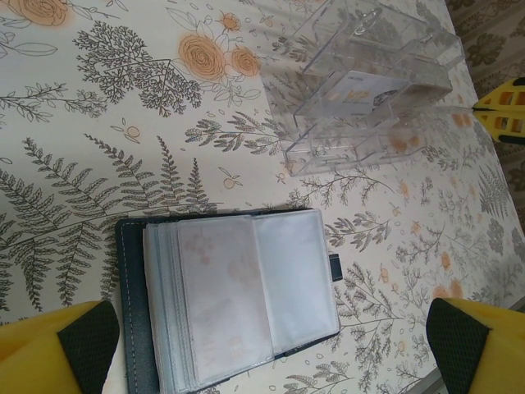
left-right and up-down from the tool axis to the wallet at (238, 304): left by 1.9 centimeters; down by 7.7 centimeters
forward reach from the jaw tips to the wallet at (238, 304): 8.3 centimeters
